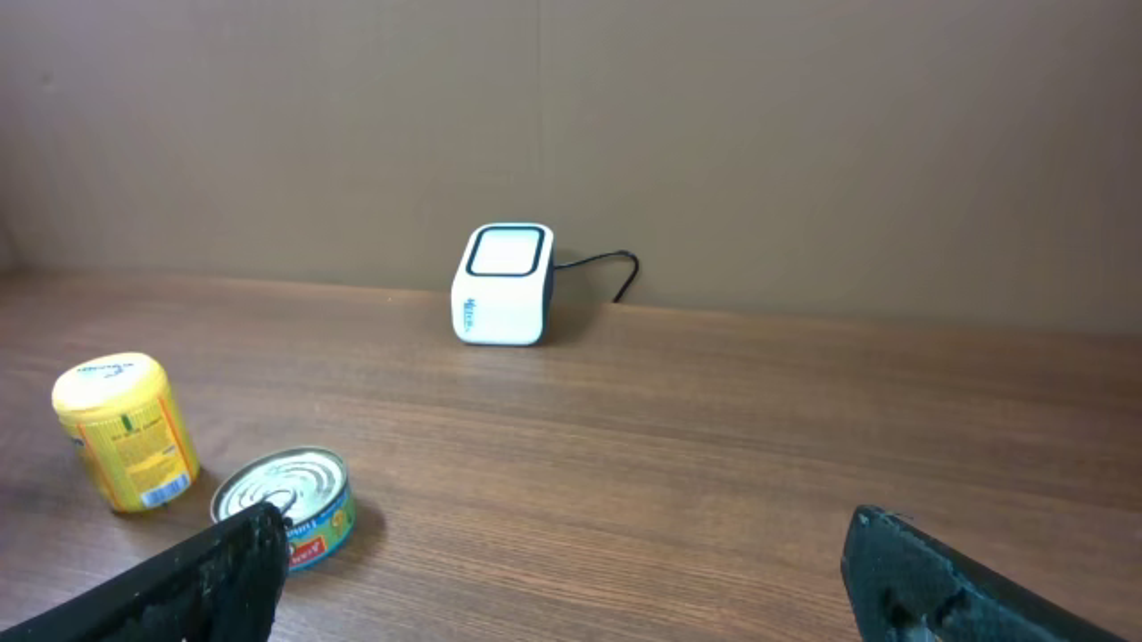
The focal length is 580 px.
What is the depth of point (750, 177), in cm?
57.4
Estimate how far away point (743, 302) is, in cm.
62.9
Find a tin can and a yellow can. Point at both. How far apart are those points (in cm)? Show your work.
Tin can: at (295, 480), depth ≈ 34.0 cm
Yellow can: at (113, 398), depth ≈ 33.6 cm
Gap in the image plane ≈ 11.6 cm
Depth gap = 34.0 - 33.6 = 0.4 cm
Straight-line distance = √(gap in the image plane² + depth gap²) = √(11.6² + 0.4²) = 11.6 cm
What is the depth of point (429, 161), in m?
0.650
